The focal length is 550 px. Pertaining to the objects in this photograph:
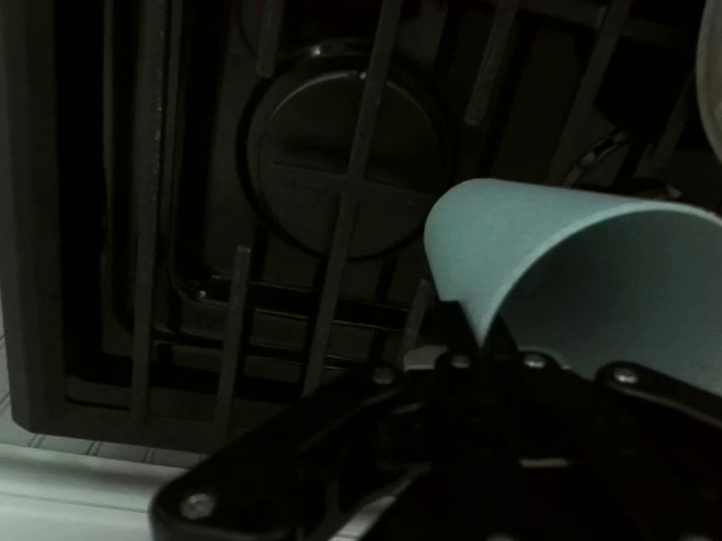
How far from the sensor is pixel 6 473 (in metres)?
0.425

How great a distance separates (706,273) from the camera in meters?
0.171

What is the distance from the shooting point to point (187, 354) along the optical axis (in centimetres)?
36.2

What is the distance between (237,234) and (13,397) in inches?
6.79

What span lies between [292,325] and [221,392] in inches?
2.40

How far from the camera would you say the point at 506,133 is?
0.306m

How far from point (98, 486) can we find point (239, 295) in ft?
0.766

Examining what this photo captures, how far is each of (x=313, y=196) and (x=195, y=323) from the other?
121mm

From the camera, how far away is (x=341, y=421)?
0.105m

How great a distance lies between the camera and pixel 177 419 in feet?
1.171

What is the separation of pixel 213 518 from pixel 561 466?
0.192 feet

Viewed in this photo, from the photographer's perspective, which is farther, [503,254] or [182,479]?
[503,254]

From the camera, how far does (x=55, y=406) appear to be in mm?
346

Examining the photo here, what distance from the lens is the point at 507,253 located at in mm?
156

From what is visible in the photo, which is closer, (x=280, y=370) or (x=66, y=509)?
(x=280, y=370)

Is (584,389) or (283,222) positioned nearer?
(584,389)

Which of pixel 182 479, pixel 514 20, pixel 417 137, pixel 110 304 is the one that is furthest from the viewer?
pixel 110 304

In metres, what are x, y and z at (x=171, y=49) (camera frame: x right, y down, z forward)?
(-0.088, -0.103, 0.259)

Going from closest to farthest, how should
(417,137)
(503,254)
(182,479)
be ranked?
(182,479) < (503,254) < (417,137)

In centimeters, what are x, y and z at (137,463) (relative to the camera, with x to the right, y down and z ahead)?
(-18.0, 15.6, 44.7)

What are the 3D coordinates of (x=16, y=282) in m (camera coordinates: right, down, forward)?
(-0.191, 0.007, 0.309)

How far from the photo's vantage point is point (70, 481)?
1.403 ft

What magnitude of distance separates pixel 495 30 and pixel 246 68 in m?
0.134
